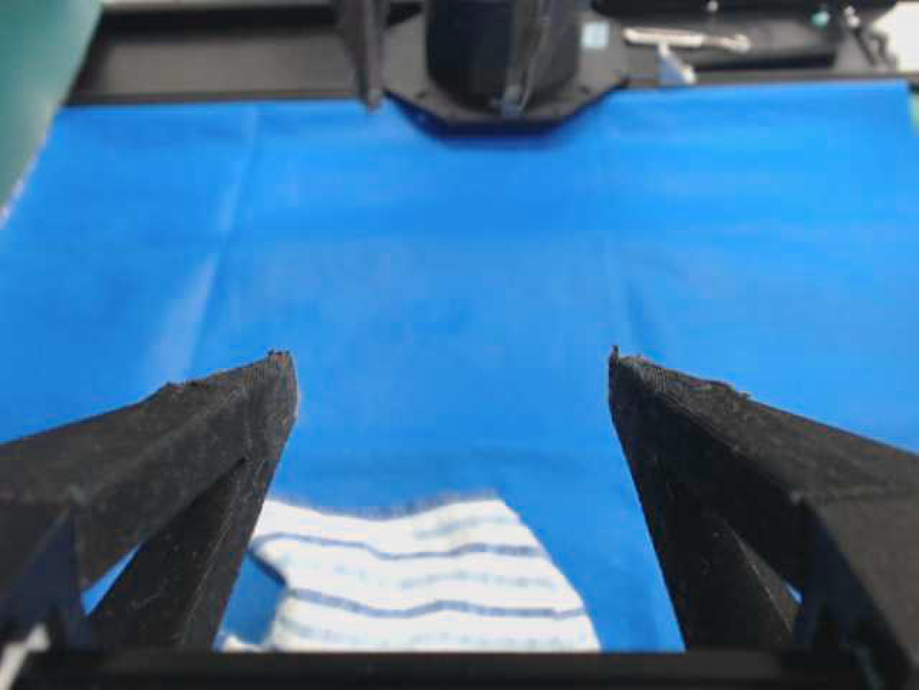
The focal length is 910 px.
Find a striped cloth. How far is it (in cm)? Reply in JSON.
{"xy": [441, 575], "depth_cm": 44.8}
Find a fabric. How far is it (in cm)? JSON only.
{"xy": [451, 283], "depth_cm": 61.7}
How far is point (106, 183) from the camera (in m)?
0.721
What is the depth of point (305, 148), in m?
0.736
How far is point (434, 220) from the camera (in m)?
0.664
